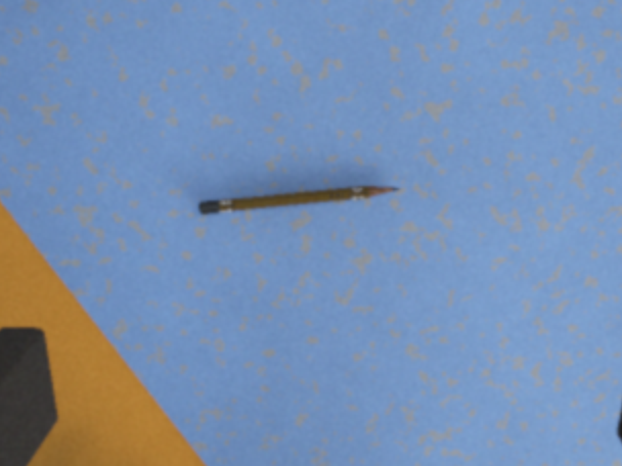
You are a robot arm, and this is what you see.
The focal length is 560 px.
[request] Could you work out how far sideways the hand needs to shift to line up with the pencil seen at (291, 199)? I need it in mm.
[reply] 33 mm to the left.
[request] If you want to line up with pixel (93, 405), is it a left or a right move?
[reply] Left.
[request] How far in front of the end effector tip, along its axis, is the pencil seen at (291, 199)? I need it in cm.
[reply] Around 24.1 cm.
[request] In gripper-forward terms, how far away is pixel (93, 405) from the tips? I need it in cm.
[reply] Around 24.2 cm.
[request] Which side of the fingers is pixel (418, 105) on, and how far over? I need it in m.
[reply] 0.045 m to the right.
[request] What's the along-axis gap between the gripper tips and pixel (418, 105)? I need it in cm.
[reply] Around 25.4 cm.
